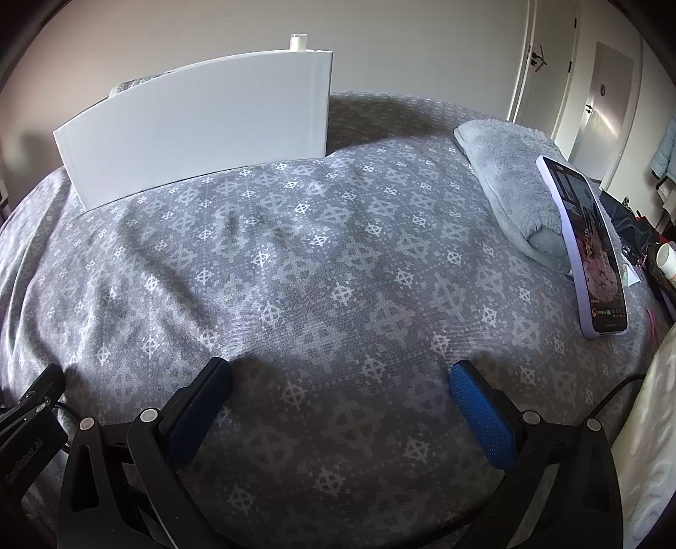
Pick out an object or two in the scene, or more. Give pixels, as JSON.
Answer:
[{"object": "phone", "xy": [587, 249]}, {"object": "fluffy grey cloth", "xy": [507, 177]}, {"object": "white cup", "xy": [666, 257]}]

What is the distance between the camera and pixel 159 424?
0.062m

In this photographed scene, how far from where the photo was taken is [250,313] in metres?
0.136

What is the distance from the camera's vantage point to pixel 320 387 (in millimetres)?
117

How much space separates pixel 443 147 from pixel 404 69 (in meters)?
1.122

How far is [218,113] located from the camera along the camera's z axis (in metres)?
0.178

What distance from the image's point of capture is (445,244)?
0.583ft

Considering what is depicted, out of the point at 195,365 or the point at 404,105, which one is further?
the point at 404,105

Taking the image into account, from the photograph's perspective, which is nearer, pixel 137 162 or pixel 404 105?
pixel 137 162

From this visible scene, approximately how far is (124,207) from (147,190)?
0.030 meters

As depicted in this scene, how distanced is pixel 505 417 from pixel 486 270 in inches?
5.00

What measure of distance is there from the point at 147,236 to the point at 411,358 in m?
0.205

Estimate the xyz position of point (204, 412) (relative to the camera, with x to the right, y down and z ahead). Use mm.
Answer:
(-52, 50, 84)

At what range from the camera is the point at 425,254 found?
17.0 cm

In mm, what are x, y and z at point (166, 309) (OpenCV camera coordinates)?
(-100, 14, 130)

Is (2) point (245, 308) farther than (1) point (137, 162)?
No

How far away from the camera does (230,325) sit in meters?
0.131

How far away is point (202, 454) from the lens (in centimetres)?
9.0
